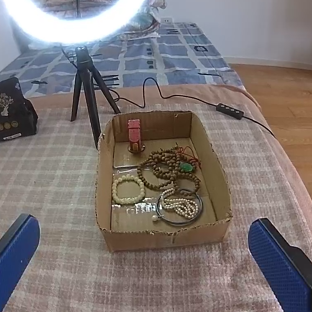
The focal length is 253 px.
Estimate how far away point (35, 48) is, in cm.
120.5
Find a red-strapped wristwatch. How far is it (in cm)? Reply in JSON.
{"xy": [135, 134], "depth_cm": 44.2}
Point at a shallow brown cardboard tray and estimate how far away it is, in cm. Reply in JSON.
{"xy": [221, 181], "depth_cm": 34.2}
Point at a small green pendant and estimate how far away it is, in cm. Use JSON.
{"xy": [187, 167], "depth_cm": 42.9}
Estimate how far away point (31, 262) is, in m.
0.309
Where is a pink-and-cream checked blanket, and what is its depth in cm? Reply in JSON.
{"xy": [16, 186], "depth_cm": 42.7}
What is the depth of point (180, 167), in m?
0.431
